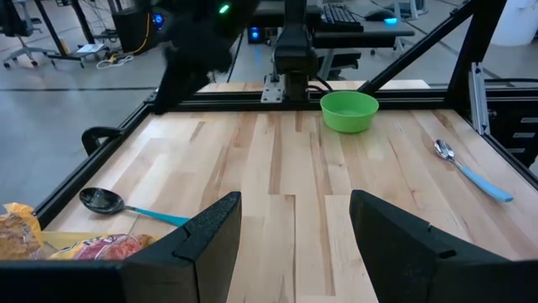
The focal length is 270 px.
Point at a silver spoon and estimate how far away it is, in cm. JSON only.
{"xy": [499, 194], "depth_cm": 38.3}
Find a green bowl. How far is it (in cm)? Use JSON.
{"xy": [350, 108], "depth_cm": 61.3}
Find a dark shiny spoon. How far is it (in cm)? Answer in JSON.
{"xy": [103, 202], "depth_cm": 40.3}
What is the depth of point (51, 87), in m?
3.416
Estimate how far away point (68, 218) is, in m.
0.402
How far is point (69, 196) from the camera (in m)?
0.433
